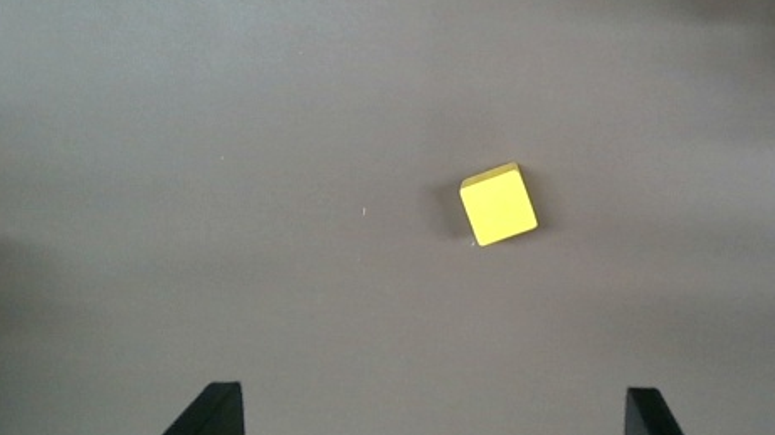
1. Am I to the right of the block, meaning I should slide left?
no
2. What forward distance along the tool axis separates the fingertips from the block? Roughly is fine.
about 35 cm
